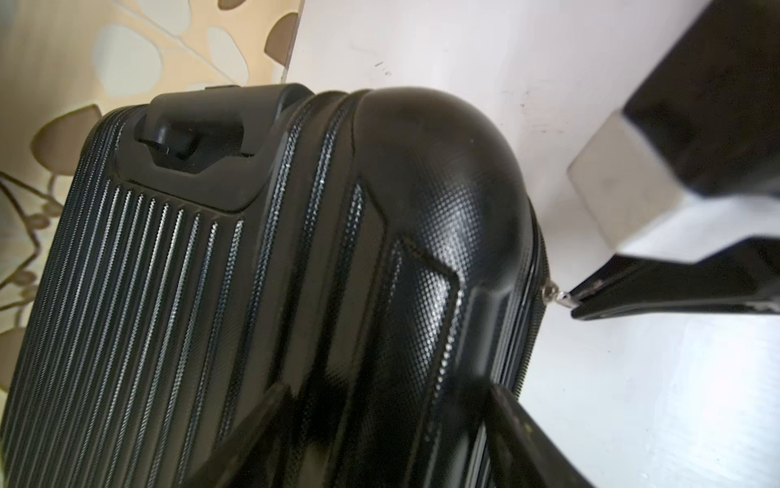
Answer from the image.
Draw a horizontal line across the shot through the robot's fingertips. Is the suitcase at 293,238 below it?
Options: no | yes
no
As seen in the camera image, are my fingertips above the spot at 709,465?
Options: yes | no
yes
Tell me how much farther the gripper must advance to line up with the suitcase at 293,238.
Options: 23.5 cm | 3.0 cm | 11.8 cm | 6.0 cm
3.0 cm
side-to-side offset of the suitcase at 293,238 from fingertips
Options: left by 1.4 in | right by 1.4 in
left by 1.4 in
